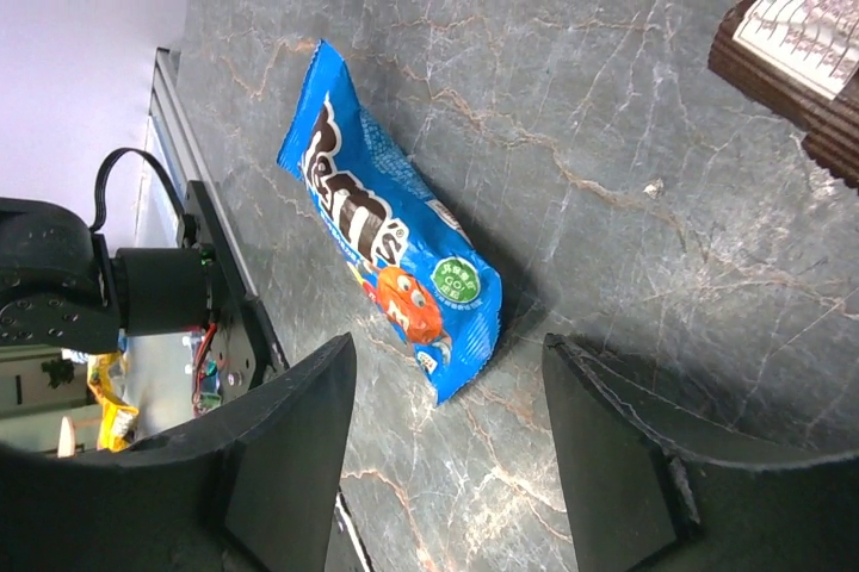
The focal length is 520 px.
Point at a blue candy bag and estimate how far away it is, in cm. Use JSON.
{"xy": [424, 274], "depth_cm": 16.8}
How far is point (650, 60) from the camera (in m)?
0.127
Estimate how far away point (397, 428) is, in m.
0.220
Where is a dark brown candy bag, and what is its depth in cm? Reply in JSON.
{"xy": [848, 64], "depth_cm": 8.5}
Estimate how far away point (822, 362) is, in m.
0.102
